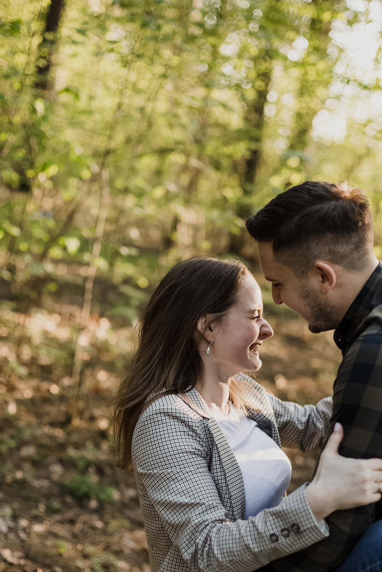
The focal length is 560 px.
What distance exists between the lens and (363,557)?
1636mm

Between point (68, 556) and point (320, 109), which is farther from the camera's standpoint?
point (320, 109)

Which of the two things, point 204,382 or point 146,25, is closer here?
point 204,382

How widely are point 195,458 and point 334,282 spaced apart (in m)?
0.78

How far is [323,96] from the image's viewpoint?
6.45 meters

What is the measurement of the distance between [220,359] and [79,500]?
8.23 ft

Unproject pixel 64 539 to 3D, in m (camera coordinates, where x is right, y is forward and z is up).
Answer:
(-0.83, 3.55, -1.65)

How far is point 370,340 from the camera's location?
165 centimetres

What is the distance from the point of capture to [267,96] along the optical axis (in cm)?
718

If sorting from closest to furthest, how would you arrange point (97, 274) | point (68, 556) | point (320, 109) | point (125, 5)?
point (68, 556), point (125, 5), point (320, 109), point (97, 274)

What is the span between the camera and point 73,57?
455 cm

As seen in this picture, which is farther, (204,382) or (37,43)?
(37,43)

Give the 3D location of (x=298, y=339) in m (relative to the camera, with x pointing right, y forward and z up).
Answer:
(1.67, 8.61, -0.84)

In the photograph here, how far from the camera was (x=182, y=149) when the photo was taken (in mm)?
5376

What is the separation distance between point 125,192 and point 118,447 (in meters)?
3.52

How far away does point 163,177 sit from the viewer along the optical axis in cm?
779

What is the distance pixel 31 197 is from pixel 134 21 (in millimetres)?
1837

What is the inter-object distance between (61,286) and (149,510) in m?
6.89

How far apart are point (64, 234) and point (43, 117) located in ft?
4.05

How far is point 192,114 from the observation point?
5.46 metres

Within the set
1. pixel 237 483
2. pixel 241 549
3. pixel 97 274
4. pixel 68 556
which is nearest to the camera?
pixel 241 549

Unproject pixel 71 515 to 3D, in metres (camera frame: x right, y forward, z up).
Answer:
(-0.85, 3.89, -1.63)

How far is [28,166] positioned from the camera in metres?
4.88
